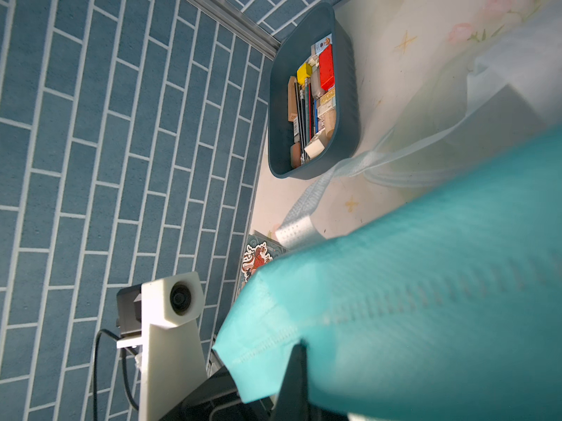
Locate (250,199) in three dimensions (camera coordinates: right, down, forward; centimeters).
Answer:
(-8.1, -2.7, 66.9)

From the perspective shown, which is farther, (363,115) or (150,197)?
(150,197)

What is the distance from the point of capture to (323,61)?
40.0cm

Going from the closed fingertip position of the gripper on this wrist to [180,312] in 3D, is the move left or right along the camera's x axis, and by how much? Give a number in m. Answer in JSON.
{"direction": "left", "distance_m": 0.075}

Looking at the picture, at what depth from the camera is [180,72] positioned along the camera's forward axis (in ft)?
1.757

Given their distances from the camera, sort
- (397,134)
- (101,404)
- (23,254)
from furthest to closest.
(101,404)
(23,254)
(397,134)

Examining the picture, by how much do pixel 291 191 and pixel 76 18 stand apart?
450mm

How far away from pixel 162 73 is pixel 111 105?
0.375 ft

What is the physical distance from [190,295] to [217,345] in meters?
0.057

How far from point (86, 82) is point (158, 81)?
0.378ft

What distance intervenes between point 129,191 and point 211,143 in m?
0.198

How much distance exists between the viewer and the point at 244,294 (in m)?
0.112

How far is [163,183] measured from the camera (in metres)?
0.544

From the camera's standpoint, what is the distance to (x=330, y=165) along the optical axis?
0.375 m

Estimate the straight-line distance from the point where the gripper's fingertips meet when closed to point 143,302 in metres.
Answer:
0.118

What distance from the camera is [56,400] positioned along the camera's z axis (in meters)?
0.485

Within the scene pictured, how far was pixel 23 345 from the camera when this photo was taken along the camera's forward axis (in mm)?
450

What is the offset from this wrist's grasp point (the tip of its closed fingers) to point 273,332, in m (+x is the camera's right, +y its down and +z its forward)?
(-0.012, -0.006, 0.005)

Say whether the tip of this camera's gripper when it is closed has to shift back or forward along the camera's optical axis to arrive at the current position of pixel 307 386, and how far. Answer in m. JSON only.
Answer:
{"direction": "back", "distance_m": 0.024}

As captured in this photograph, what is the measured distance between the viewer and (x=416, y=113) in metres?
0.293

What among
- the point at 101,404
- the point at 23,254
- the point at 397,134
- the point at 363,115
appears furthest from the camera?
the point at 101,404

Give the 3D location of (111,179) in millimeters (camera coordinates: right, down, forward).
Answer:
(-325, -54, 492)

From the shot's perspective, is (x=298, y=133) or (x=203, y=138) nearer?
(x=298, y=133)

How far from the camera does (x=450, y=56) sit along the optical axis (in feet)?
0.885

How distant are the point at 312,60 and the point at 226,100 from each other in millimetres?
245

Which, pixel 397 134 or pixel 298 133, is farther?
pixel 298 133

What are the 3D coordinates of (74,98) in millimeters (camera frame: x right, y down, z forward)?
(-354, -180, 451)
